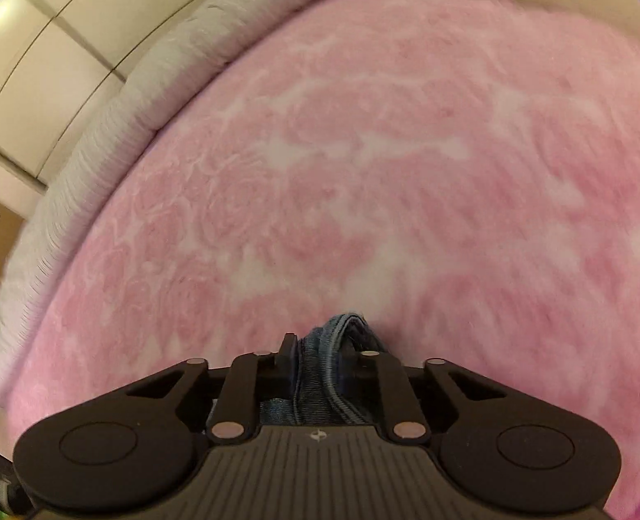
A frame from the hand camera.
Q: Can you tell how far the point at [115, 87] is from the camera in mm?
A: From the viewpoint of this photo, the point at [115, 87] is 1292 millimeters away.
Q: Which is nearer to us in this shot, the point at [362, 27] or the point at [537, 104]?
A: In the depth comparison of the point at [362, 27] and the point at [537, 104], the closer one is the point at [537, 104].
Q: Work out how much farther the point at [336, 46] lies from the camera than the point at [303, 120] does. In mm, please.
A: The extra depth of the point at [336, 46] over the point at [303, 120] is 52 millimeters.
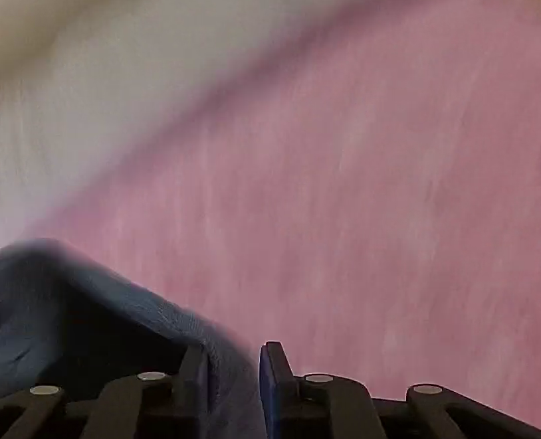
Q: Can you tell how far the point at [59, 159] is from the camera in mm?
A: From the viewpoint of this photo, the point at [59, 159] is 836 millimeters away.
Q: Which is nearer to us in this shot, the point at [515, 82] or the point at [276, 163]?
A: In the depth comparison of the point at [515, 82] and the point at [276, 163], the closer one is the point at [515, 82].
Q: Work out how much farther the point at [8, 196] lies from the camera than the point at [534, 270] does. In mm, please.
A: The extra depth of the point at [8, 196] over the point at [534, 270] is 373 millimeters.
